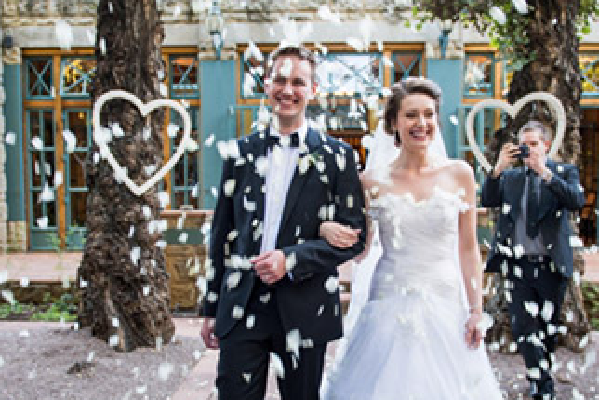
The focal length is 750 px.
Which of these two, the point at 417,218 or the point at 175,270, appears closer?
the point at 417,218

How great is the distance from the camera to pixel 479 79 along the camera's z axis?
43.0 ft

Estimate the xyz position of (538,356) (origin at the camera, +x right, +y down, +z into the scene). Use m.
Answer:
(1.64, 1.07, 5.08)

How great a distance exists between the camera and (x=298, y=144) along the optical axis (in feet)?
10.5

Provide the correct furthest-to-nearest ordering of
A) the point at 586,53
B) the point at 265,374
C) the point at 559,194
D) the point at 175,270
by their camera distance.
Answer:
the point at 586,53 → the point at 175,270 → the point at 559,194 → the point at 265,374

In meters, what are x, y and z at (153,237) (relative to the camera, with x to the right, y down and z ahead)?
(-1.35, 0.35, 7.03)

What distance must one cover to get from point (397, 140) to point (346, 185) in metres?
0.45

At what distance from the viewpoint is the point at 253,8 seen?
1325 centimetres

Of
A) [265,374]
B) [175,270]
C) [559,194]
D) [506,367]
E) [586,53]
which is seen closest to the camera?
[265,374]

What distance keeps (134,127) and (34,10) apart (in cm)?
767

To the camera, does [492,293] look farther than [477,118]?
No

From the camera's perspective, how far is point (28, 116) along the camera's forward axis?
13.7 metres

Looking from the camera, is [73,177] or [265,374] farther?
[73,177]

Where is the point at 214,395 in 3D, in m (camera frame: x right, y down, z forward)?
(-0.63, 1.46, 5.55)

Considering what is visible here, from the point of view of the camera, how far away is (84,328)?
727cm

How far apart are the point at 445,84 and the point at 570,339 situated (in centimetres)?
680

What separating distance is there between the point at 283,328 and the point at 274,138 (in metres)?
0.80

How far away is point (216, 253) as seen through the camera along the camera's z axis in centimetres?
323

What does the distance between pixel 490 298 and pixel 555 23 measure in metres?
2.60

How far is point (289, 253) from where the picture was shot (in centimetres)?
297

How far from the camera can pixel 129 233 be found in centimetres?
694

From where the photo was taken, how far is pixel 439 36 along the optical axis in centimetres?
1267

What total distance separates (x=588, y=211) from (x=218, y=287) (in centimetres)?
1121
